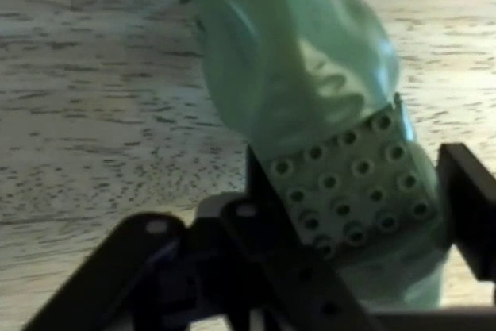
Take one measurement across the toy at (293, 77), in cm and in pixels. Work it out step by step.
True span ≈ 4.1 cm
Opposite edges: (220, 115), (385, 32)
Span in pixels = √((385 - 220)² + (115 - 32)²) = 185 px
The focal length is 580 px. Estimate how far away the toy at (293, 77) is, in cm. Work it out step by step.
Distance = focal length · true span / span in pixels = 580 · 4.1 / 185 = 12.9 cm
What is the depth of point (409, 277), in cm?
13.5
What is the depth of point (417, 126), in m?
0.20
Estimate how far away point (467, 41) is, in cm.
19.4
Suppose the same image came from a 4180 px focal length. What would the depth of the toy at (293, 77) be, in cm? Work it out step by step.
Distance = focal length · true span / span in pixels = 4180 · 4.1 / 185 = 92.6 cm
